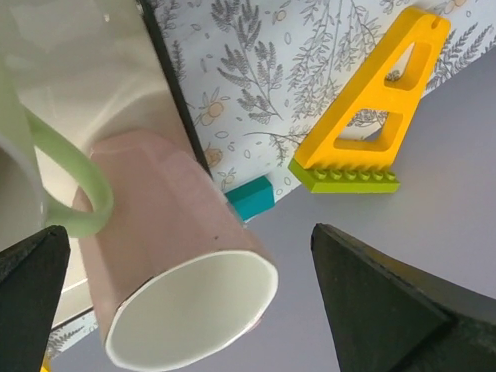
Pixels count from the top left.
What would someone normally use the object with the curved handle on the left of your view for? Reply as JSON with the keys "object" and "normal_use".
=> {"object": "light green cup", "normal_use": "holding drinks"}
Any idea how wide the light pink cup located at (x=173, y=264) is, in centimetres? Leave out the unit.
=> 7.3
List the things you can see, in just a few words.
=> Two cups, toy bricks, patterned sheet, gripper fingers
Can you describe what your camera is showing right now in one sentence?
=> My dark gripper fingers are over a grey surface with a pink cup, a light green cup with a handle, a teal block, and a yellow piece joined to a green toy brick, beside a cloth or paper with a plant pattern.
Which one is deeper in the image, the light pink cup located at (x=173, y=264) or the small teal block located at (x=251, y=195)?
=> small teal block
